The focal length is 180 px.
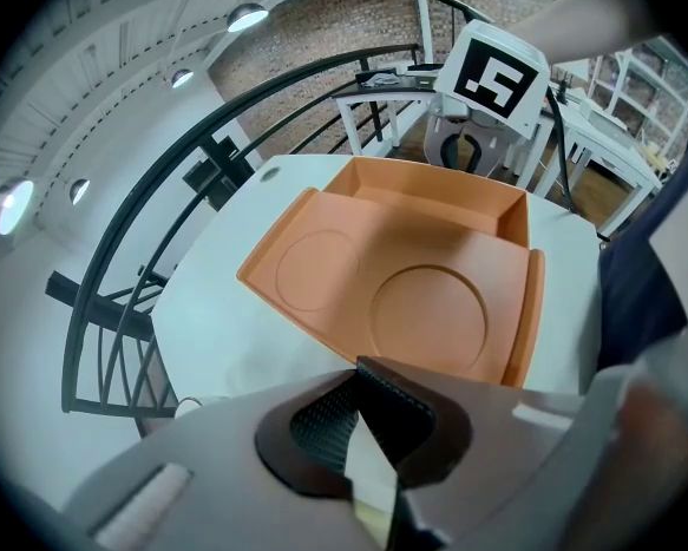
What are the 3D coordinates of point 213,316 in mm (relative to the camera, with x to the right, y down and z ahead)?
(-228, 72, 269)

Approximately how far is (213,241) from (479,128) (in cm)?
52.5

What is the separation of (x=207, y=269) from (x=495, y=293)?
18.18 inches

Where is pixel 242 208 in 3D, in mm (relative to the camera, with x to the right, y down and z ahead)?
(-251, -165, 391)

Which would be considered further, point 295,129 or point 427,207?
point 295,129

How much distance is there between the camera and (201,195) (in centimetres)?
64.3

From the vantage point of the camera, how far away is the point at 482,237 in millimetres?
120

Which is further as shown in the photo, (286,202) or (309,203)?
(286,202)

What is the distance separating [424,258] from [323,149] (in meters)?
3.136

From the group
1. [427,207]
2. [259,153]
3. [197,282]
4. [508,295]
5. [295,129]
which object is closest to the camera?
[508,295]

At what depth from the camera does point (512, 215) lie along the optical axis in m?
0.164

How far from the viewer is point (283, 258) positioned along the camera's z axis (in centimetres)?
16.5

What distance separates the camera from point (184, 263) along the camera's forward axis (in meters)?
0.382

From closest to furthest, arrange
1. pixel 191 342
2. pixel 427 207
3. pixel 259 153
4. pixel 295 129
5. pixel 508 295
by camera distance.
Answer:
pixel 508 295, pixel 427 207, pixel 191 342, pixel 295 129, pixel 259 153

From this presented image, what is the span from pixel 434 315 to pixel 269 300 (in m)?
0.129

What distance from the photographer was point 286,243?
0.568 feet

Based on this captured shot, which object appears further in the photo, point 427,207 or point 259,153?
point 259,153

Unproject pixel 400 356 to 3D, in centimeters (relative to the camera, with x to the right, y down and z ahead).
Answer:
(3.5, 5.1, 10.2)

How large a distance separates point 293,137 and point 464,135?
3.869 metres

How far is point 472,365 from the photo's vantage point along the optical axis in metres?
0.087

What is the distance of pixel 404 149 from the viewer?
4.817 feet

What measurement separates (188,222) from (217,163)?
3637 mm

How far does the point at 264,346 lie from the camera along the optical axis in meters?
0.219
